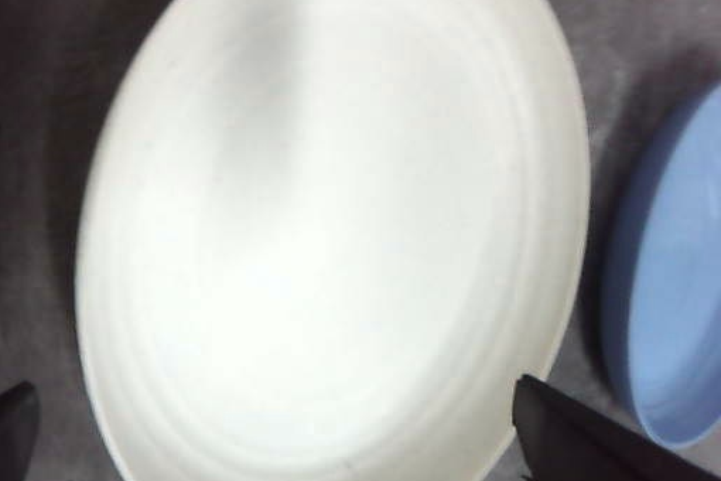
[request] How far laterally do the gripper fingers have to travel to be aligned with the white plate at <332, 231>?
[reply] Right: 1.7 cm.
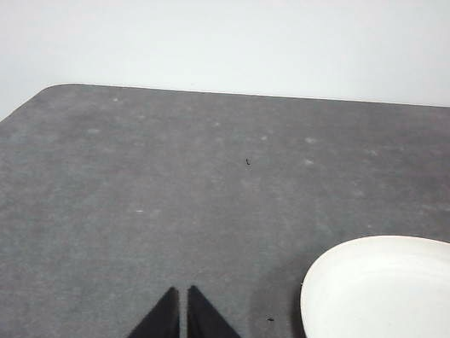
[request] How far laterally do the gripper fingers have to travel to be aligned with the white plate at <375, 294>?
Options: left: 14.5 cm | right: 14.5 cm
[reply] right: 14.5 cm
